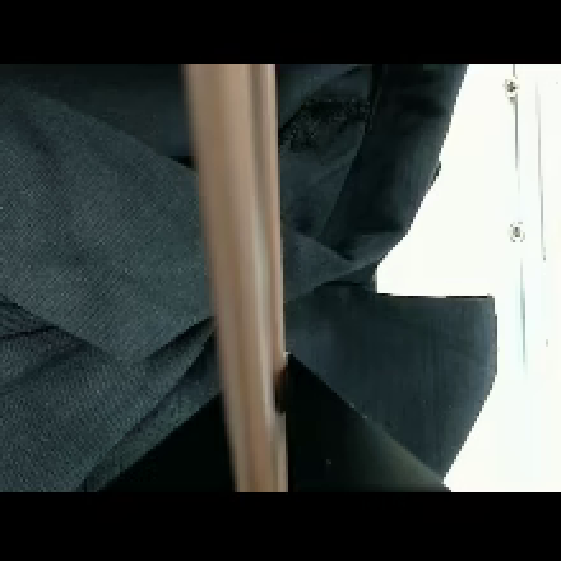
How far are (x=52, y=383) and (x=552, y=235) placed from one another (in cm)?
24.7

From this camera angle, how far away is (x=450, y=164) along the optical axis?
28.7 centimetres

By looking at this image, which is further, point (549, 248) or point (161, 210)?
point (549, 248)

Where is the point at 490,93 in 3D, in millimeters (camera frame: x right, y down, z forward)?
(99, -88, 293)

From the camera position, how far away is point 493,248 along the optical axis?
11.79 inches

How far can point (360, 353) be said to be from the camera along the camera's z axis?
24.4 centimetres

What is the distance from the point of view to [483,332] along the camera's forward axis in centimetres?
24.8

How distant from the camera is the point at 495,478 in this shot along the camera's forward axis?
1.016ft

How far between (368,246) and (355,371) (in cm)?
5.0

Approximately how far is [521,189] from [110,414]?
221 millimetres

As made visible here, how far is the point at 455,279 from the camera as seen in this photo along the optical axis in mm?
292

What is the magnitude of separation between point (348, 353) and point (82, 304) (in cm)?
10.7

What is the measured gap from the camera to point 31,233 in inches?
6.89

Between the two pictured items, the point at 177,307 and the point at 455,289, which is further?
the point at 455,289

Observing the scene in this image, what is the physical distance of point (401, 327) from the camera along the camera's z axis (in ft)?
0.802

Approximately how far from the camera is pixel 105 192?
18.1 centimetres

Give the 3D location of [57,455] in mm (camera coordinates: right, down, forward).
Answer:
(-69, 54, 187)

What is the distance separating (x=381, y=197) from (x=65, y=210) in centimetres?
12.4

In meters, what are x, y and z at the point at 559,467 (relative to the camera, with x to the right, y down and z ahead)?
(0.146, 0.098, 0.325)

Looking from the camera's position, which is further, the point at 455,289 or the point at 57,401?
the point at 455,289

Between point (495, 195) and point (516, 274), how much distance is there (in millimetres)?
41
